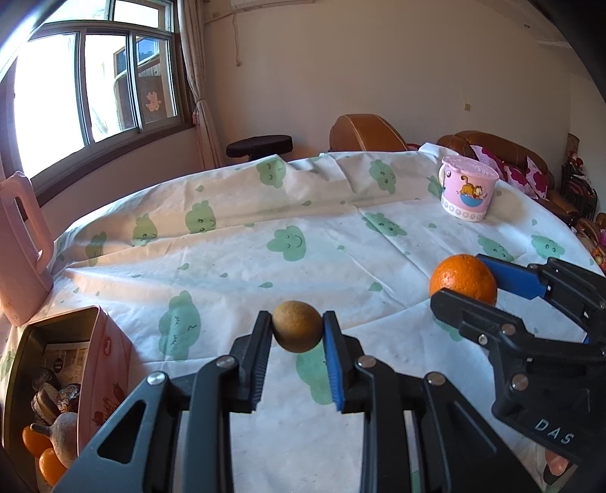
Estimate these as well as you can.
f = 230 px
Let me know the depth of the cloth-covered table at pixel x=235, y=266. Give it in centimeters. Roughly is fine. Depth: 24 cm.
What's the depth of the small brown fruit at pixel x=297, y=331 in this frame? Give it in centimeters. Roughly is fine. Roughly 10 cm from the viewpoint.
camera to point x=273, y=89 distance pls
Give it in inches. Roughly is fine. Estimated at 72 in.
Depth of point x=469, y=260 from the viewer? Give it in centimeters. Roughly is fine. Estimated at 10 cm.
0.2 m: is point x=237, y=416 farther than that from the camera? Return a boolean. false
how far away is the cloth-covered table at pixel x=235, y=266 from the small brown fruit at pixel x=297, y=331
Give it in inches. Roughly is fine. I get 6 in.
